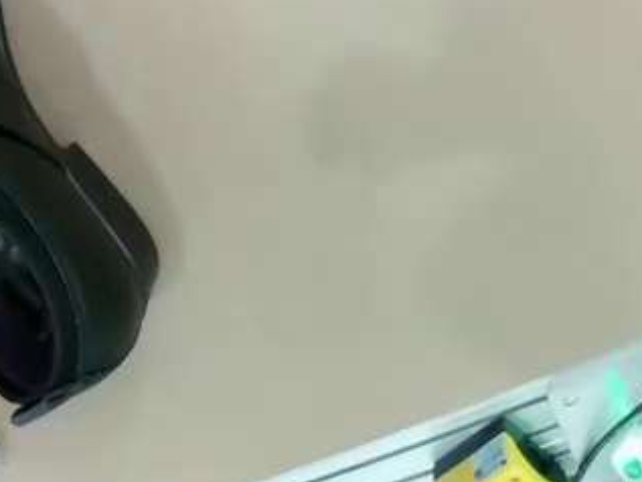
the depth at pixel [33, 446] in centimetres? 38.8 centimeters
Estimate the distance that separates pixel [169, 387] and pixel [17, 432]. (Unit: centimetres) 10.5 centimeters
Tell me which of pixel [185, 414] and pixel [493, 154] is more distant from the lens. Pixel [185, 414]
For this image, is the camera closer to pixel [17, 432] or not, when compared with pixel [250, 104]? No
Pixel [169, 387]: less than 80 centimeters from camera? Yes
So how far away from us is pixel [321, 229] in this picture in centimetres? 31.5 centimeters
